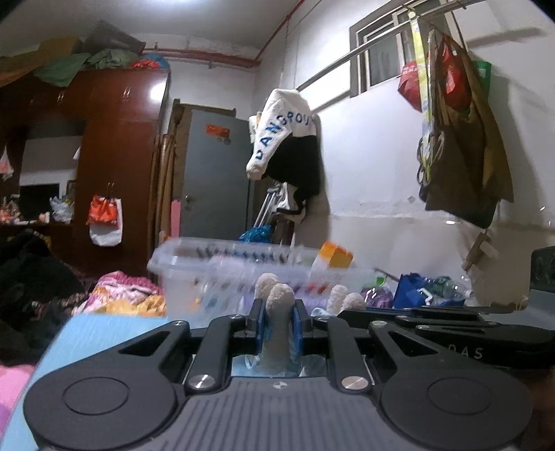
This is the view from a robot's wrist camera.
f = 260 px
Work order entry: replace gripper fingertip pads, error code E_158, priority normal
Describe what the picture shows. A black robotic gripper with pale fingertips reaches over a light blue surface in a cluttered room, with a white bin ahead and clothes and bags hanging on the wall and a wardrobe.
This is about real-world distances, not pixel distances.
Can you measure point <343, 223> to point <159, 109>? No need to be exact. Estimated: 205 centimetres.
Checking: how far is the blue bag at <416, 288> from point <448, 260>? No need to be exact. About 17 centimetres.
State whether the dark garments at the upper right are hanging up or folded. Hanging up
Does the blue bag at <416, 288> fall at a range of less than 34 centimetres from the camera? No
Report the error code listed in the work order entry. The error code listed is E_158.
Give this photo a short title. Gripper in a cluttered room
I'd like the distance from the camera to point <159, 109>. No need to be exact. Somewhere near 206 centimetres.
